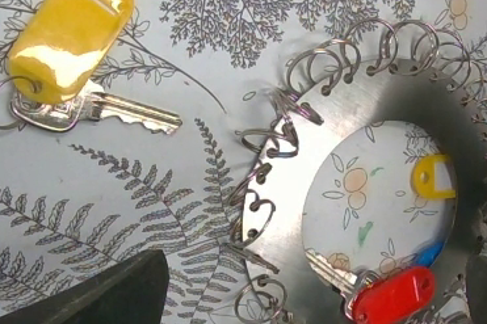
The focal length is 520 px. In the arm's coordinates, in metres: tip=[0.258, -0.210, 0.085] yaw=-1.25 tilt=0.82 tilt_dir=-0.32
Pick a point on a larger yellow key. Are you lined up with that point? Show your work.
Larger yellow key: at (67, 30)
Where the gripper would land, going straight down: (224, 214)
Offset right in the picture ≈ -0.051 m
Offset up in the picture ≈ 0.066 m
Picture right, in the arm's axes = (cos(yaw), sin(yaw)) = (cos(-1.25), sin(-1.25)) = (0.315, -0.949)
Picture up, in the arm's axes = (-sin(yaw), cos(yaw)) = (0.949, 0.315)
Move = offset right × picture right + offset up × picture up = -0.051 × (0.315, -0.949) + 0.066 × (0.949, 0.315) = (0.047, 0.069) m
New position = tip + move = (0.258, -0.210) + (0.047, 0.069) = (0.305, -0.141) m
Distance to move = √(0.047² + 0.069²) = 0.083 m
Lined up (within 0.02 m)? 0.083 ≥ 0.02, so no
